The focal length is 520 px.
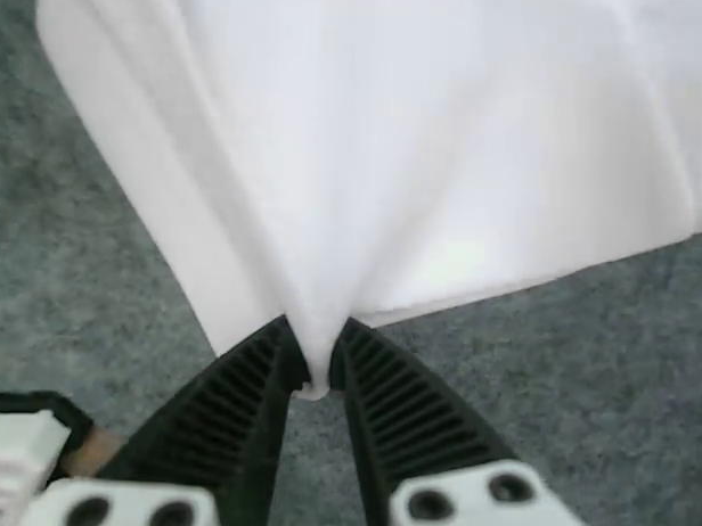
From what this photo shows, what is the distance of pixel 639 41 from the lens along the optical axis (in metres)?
0.11

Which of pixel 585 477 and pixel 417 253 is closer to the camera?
pixel 417 253

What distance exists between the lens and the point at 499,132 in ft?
0.38

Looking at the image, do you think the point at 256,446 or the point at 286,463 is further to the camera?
the point at 286,463

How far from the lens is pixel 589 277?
5.23 inches

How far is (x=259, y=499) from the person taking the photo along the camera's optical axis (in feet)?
0.31

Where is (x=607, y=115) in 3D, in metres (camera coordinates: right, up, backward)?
(0.057, 0.033, -0.116)

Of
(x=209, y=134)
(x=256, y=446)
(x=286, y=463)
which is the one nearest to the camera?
(x=256, y=446)

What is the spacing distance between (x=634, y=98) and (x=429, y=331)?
7.3cm

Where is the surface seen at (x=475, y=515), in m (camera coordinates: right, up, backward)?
(0.017, -0.035, -0.072)

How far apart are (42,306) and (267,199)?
0.06 metres

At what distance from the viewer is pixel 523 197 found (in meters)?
0.12

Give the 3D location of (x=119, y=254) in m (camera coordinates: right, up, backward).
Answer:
(-0.055, 0.002, -0.124)

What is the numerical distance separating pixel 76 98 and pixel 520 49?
94mm

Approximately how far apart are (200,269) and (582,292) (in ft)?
0.32

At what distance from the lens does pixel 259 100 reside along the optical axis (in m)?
0.11

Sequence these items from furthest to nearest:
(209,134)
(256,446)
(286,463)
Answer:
(286,463) > (209,134) > (256,446)

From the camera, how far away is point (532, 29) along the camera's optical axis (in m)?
0.11

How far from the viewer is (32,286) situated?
12.6 cm

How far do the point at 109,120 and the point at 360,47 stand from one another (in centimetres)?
5.6

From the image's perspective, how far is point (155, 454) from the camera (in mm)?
85

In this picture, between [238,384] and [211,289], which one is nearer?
[238,384]

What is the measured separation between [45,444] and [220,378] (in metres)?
0.07
